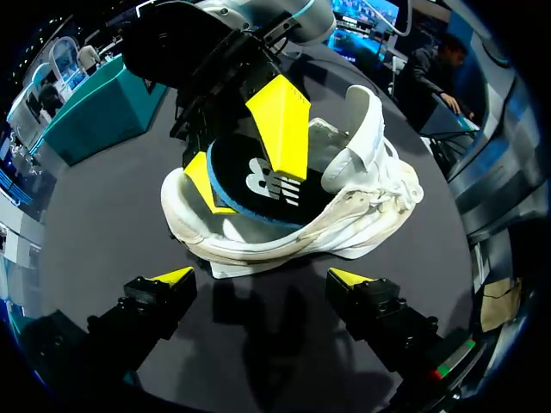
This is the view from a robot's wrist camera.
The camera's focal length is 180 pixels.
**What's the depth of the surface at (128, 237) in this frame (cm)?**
About 19cm

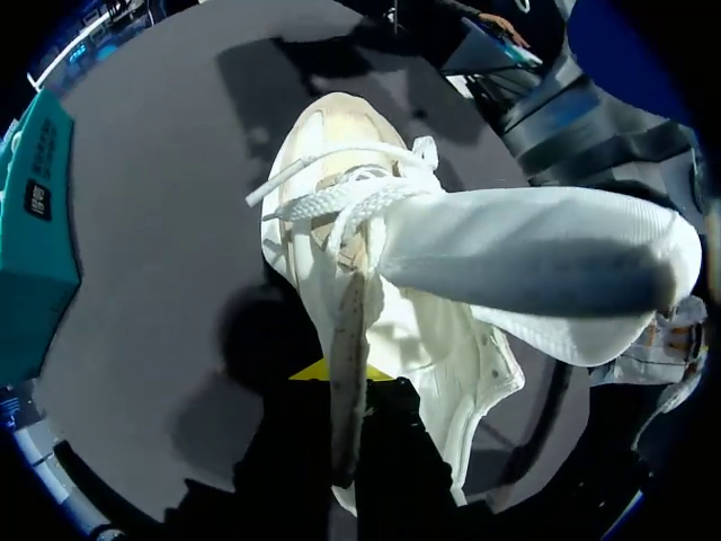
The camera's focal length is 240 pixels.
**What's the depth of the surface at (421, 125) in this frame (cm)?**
About 25cm

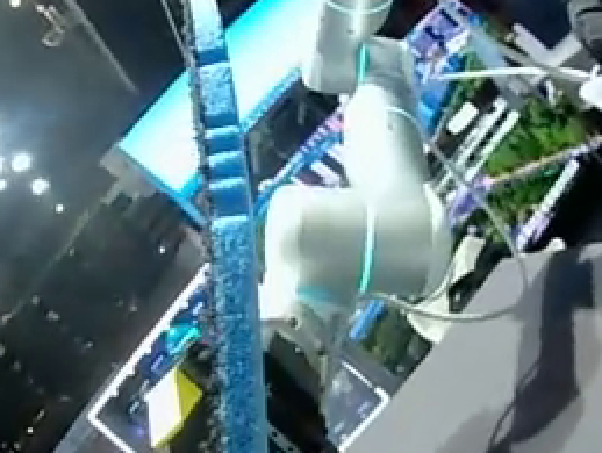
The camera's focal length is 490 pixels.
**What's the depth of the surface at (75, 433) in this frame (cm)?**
About 556cm

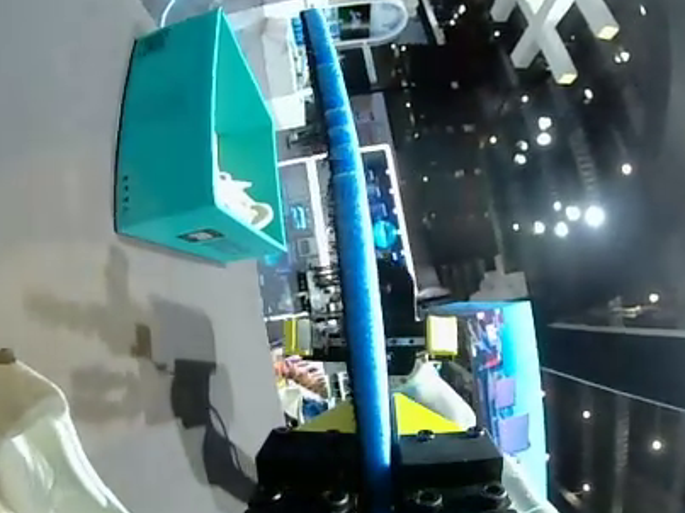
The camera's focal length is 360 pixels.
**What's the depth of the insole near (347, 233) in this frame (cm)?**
About 8cm

